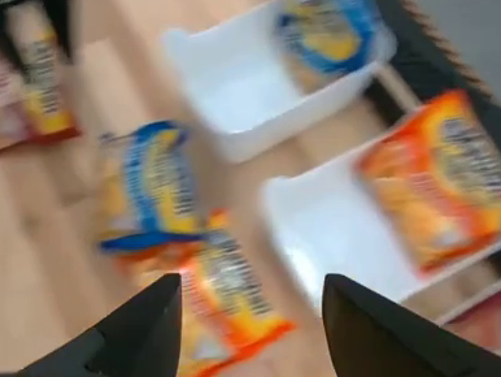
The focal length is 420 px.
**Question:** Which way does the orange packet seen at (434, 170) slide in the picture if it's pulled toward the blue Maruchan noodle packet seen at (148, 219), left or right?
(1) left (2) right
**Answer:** (1)

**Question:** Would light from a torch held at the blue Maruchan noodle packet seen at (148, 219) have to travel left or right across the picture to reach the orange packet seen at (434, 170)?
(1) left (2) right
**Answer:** (2)

